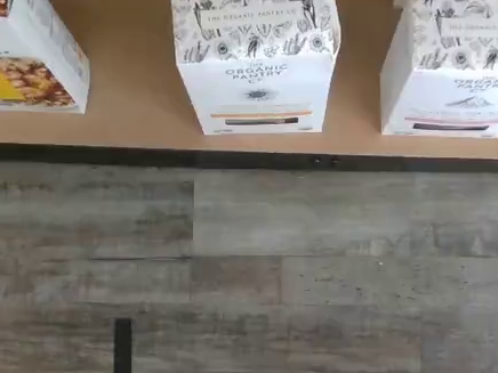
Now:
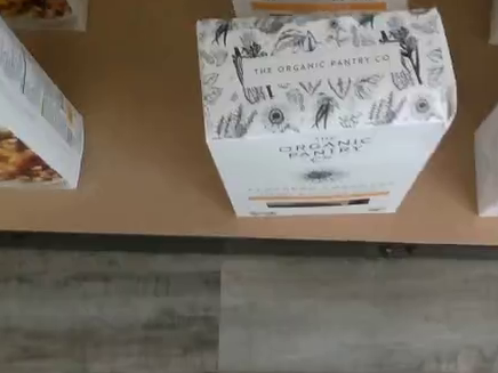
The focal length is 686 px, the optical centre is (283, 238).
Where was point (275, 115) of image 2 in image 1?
[222, 48]
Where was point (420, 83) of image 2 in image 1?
[316, 28]
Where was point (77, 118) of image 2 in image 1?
[85, 59]
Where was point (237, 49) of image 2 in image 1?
[196, 4]
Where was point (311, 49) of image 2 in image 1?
[245, 5]
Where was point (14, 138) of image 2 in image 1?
[45, 68]
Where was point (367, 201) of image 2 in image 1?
[296, 120]
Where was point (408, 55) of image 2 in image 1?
[307, 9]
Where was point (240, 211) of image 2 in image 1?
[206, 130]
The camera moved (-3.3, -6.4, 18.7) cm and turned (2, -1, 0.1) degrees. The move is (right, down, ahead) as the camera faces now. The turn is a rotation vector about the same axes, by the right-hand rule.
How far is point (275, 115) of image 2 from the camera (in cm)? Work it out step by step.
In image 1: (222, 48)
Lens distortion: small
Corrected for the turn = (222, 48) rotated by (-2, 1, -0.1) degrees = (234, 74)
Parallax in x = 234 − 275 = -41 px
Pixels from centre = 234 − 283 = -49 px
Depth = (focal length × move right − pixels from centre × move ahead) / parallax = (686 × (-3.3) − (-49) × 18.7) / (-41) = (-2263.8 − (-916.3)) / (-41) = -1347.5 / (-41) = 32.9 cm
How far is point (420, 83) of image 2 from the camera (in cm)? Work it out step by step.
In image 1: (316, 28)
Lens distortion: small
Corrected for the turn = (316, 28) rotated by (-2, 1, -0.1) degrees = (327, 54)
Parallax in x = 327 − 420 = -93 px
Pixels from centre = 327 − 283 = 44 px
Depth = (focal length × move right − pixels from centre × move ahead) / parallax = (686 × (-3.3) − 44 × 18.7) / (-93) = (-2263.8 − 822.8) / (-93) = -3086.6 / (-93) = 33.2 cm
